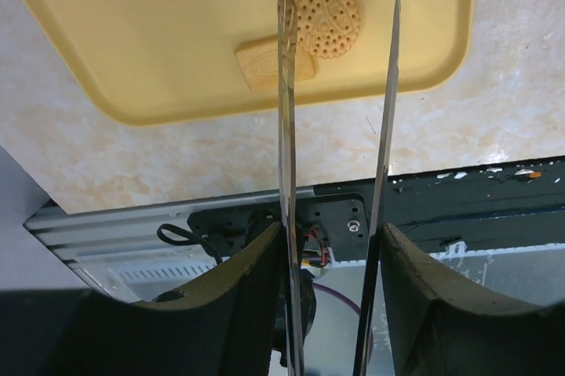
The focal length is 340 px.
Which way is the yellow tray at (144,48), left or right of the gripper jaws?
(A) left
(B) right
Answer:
A
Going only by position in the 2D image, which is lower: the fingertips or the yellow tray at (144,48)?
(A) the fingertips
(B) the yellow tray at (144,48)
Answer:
A
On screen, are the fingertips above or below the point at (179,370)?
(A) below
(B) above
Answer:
B
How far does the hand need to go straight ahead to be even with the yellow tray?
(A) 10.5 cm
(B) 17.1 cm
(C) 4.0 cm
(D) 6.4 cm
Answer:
B
